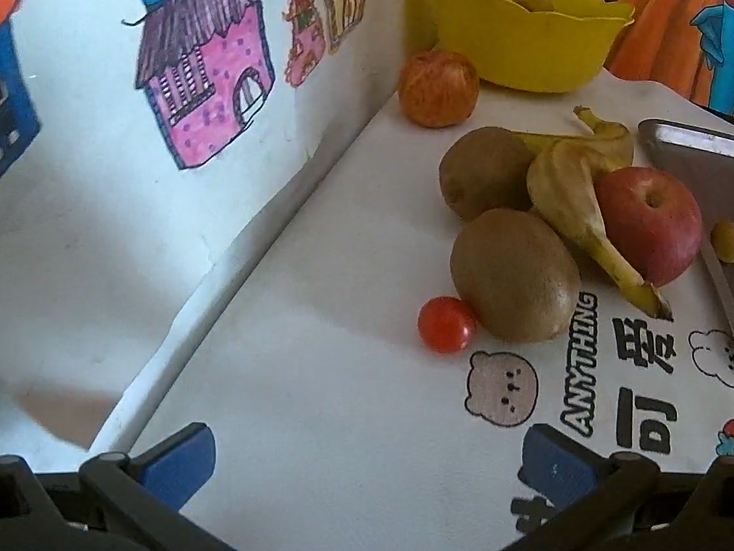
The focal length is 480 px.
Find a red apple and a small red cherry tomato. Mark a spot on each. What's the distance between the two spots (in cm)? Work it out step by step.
Red apple: pixel (653, 218), depth ≈ 20.3 cm
Small red cherry tomato: pixel (447, 324), depth ≈ 19.9 cm
Offset across the image ≈ 11.7 cm
Depth offset = 20.3 - 19.9 = 0.4 cm
Distance = √(offset across the image² + depth offset²) = √(11.7² + 0.4²) = 11.7 cm
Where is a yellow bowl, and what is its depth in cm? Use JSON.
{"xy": [515, 49], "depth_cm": 34.9}
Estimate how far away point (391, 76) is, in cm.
39.6
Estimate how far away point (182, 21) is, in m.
0.138
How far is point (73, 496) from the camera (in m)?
0.080
